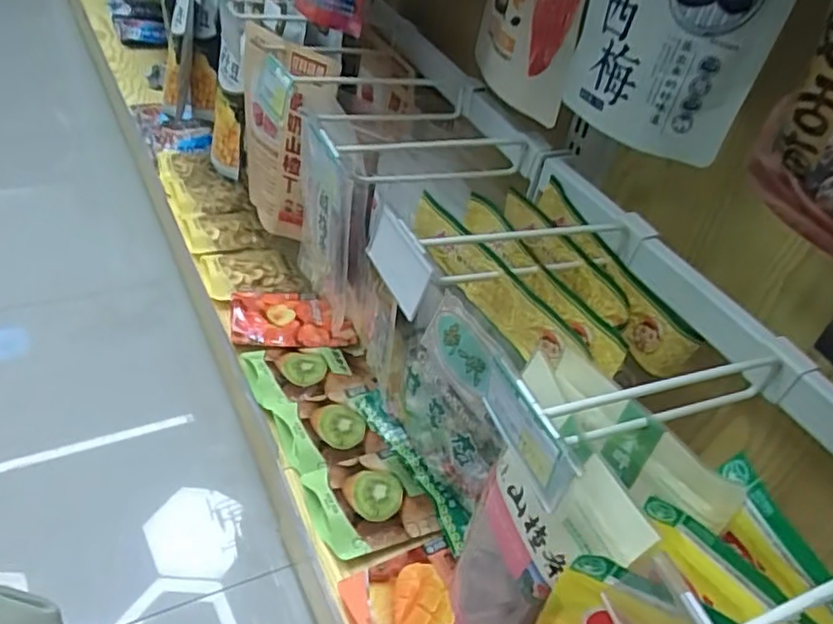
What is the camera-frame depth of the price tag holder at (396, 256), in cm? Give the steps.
Edge pixels: (382, 205), (412, 321)
Real size across the line of sight ≈ 8.0 cm
Size in pixels = sqrt((412 - 382)^2 + (321 - 205)^2) = 120 px
Focal length ≈ 670 px
Distance from the camera = focal length * real size / size in pixels = 670 * 8.0 / 120 = 44.7 cm
